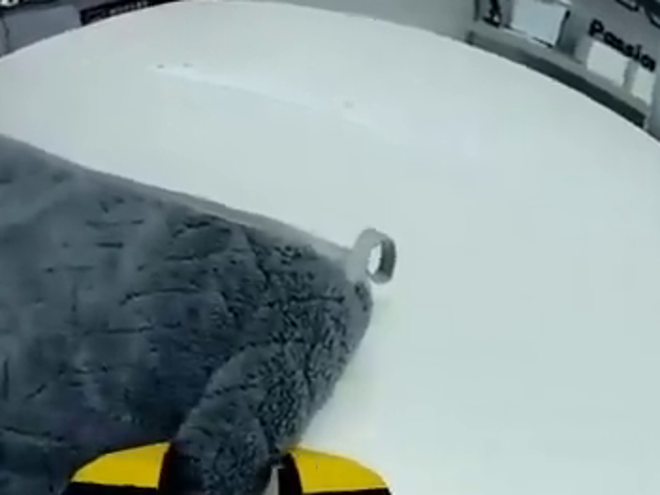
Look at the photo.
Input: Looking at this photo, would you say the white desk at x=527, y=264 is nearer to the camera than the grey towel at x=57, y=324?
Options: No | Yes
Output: No
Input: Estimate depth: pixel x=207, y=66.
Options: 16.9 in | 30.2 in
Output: 16.9 in
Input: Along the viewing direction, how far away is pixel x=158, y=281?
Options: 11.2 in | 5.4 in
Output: 5.4 in
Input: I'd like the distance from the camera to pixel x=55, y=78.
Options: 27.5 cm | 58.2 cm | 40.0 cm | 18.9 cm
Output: 40.0 cm
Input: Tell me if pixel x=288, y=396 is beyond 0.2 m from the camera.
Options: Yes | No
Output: No
